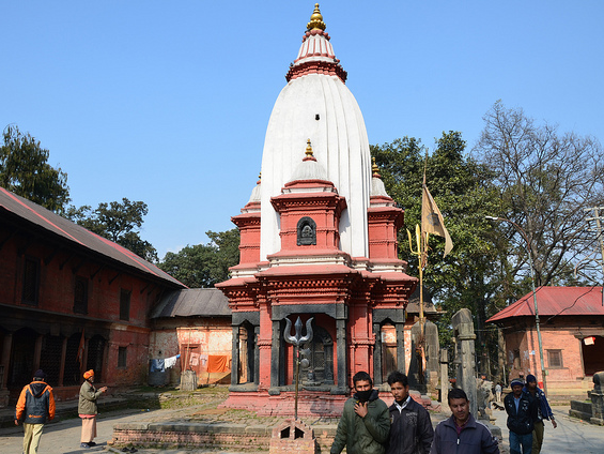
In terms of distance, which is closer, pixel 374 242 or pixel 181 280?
pixel 374 242

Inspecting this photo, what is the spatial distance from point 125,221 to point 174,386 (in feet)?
87.1

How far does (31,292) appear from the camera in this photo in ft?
62.5

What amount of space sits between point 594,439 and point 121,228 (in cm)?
4384

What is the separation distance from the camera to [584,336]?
1054 inches

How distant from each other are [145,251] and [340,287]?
1475 inches

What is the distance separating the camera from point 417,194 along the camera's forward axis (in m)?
31.9

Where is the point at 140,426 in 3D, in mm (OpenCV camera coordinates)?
(-3887, 4803, 12857)

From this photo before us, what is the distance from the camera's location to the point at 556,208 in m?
30.4

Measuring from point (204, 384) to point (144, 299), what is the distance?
5.51 meters

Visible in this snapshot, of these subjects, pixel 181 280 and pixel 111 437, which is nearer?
pixel 111 437

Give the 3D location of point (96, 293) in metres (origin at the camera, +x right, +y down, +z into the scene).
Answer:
(-8.93, 2.91, 23.26)

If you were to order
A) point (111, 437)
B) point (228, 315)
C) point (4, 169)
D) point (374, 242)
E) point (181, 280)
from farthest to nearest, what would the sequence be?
point (181, 280) → point (4, 169) → point (228, 315) → point (374, 242) → point (111, 437)

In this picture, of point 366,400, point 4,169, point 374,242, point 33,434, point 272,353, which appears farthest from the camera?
point 4,169

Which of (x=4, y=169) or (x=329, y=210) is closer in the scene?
(x=329, y=210)

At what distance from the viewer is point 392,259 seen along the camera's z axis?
1871 centimetres

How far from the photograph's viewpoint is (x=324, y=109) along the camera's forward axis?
20.1 metres

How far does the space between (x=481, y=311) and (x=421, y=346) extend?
17099 millimetres

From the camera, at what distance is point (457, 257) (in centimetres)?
2861

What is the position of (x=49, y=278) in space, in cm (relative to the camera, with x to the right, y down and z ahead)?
(-944, 194, 2001)

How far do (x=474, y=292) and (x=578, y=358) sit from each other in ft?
24.5

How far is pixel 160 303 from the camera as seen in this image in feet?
95.5

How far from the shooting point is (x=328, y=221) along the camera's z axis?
17.4 meters
